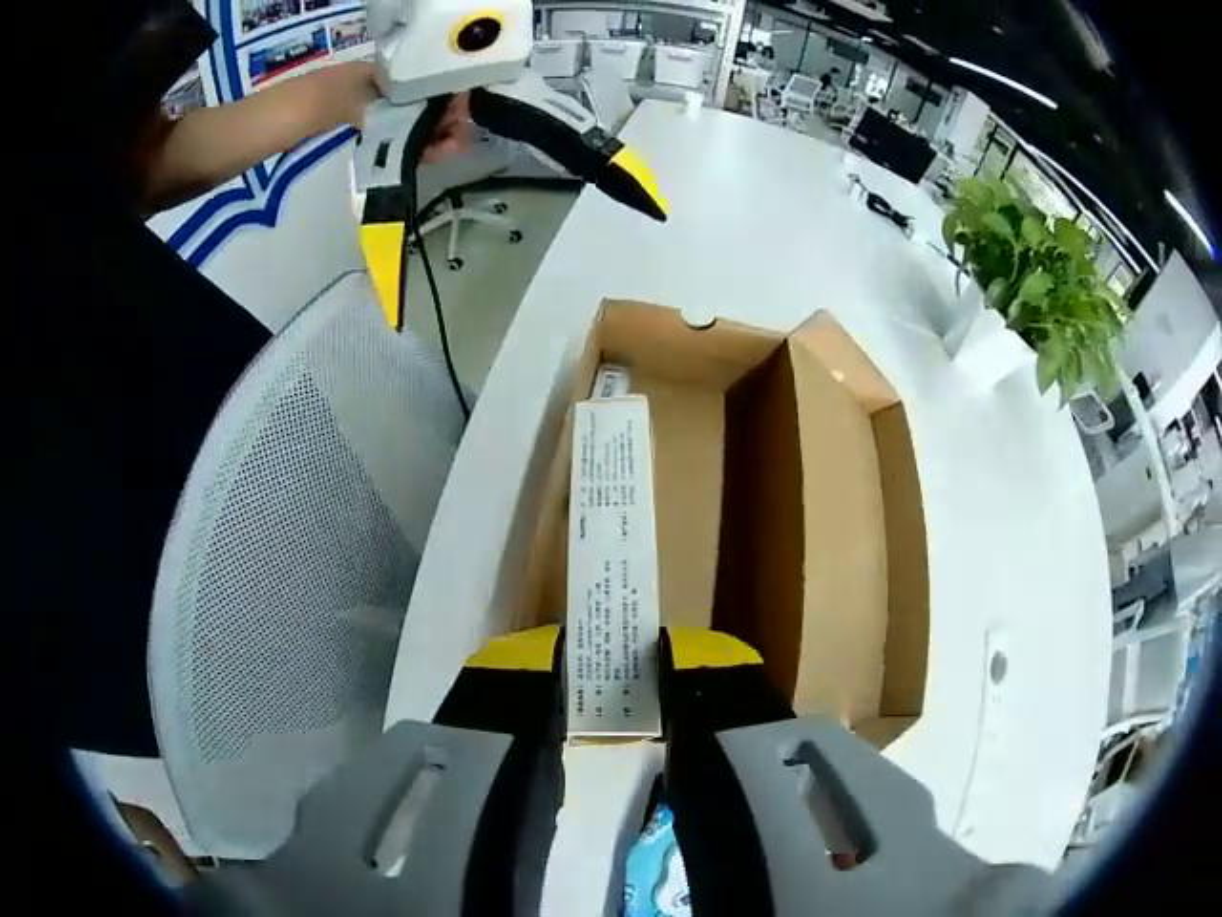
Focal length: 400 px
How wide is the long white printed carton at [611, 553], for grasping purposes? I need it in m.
Maybe 0.029 m.

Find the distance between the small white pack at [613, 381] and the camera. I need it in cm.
Roughly 33.3 cm from the viewpoint.

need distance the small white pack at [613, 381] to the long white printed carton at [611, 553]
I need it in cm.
Estimated: 22.5 cm.

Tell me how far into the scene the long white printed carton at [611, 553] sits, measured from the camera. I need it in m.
It's about 0.127 m away.

